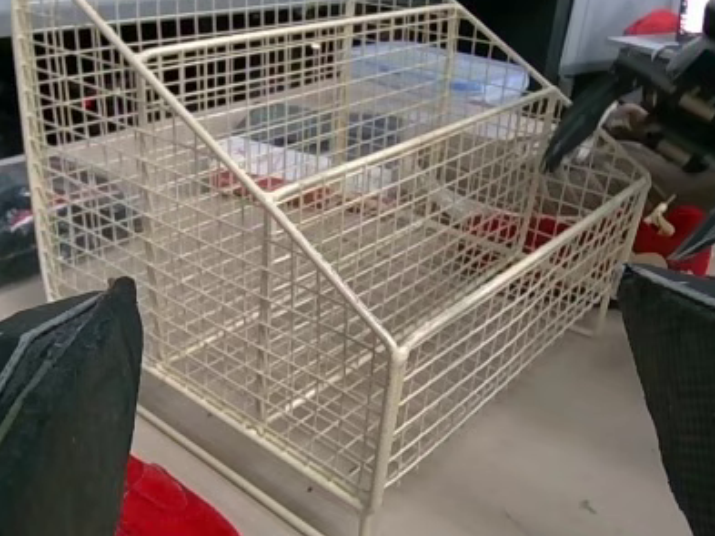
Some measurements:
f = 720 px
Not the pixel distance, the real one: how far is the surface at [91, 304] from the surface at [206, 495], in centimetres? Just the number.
24.3

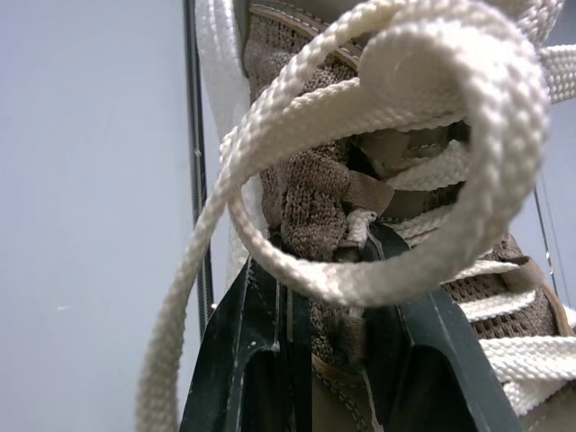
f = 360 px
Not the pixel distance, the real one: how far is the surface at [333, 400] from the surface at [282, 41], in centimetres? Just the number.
9.1

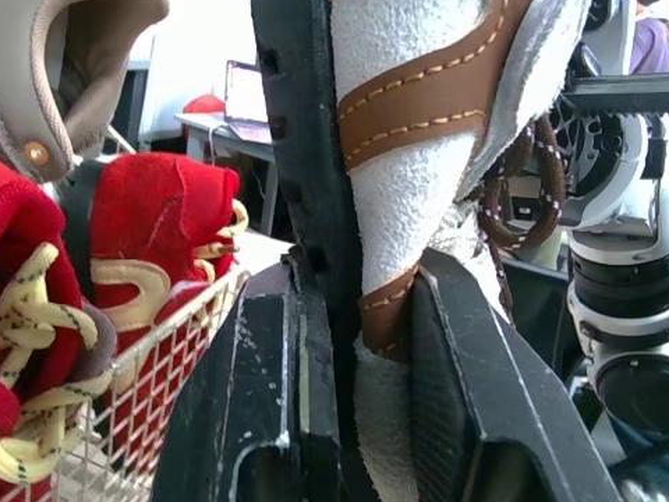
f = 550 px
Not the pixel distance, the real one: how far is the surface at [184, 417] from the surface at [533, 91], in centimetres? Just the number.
6.2

